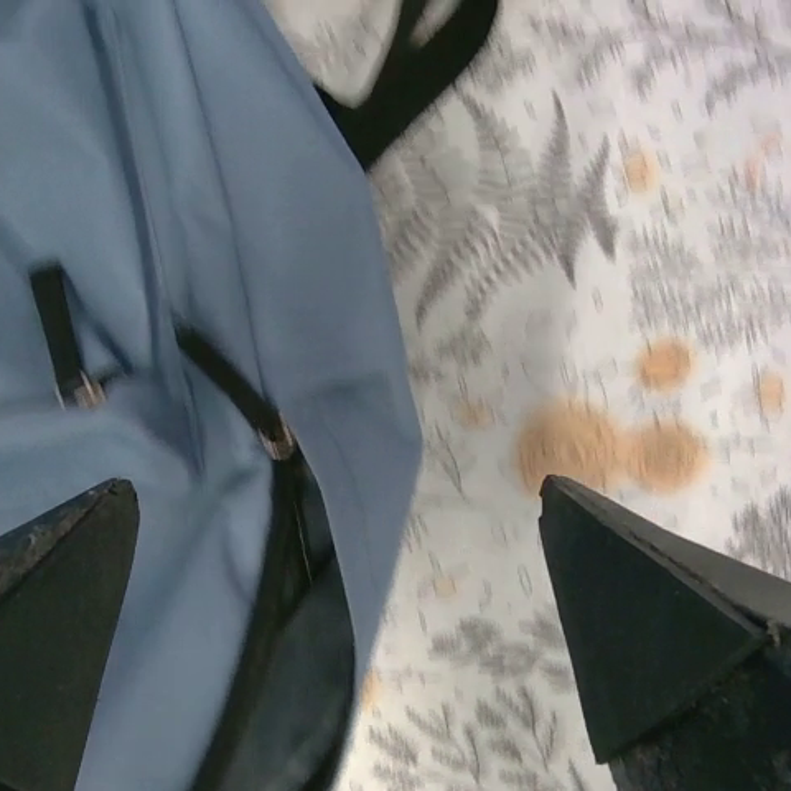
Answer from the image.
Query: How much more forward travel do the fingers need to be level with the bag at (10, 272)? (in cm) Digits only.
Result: 12.5
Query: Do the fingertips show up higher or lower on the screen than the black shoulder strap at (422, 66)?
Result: lower
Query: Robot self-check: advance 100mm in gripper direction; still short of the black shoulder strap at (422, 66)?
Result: yes
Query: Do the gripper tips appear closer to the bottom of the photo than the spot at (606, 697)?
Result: no
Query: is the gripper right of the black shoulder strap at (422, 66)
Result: no
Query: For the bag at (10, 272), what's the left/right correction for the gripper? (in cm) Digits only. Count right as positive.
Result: -12.2
